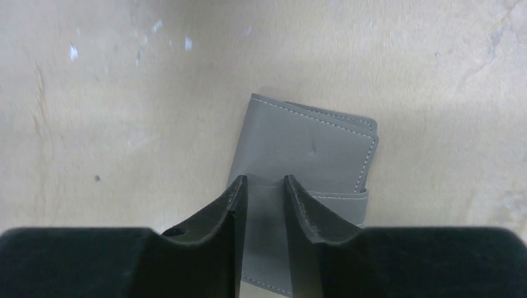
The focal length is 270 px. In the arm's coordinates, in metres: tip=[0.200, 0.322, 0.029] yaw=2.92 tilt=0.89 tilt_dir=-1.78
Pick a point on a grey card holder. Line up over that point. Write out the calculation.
Grey card holder: pixel (306, 142)
Where the gripper would land: (266, 178)
Offset right in the picture ≈ 0.024 m
Offset up in the picture ≈ 0.022 m
Picture right, in the arm's axes = (cos(yaw), sin(yaw)) = (cos(2.92), sin(2.92)) = (-0.976, 0.220)
Picture up, in the arm's axes = (-sin(yaw), cos(yaw)) = (-0.220, -0.976)
Move = offset right * picture right + offset up * picture up = 0.024 * (-0.976, 0.220) + 0.022 * (-0.220, -0.976) = (-0.028, -0.016) m
Target = tip + move = (0.200, 0.322) + (-0.028, -0.016) = (0.172, 0.306) m
Length of the move = sqrt((-0.028)^2 + (-0.016)^2) = 0.032 m
Lined up already (within 0.02 m)? 0.032 >= 0.02, so no
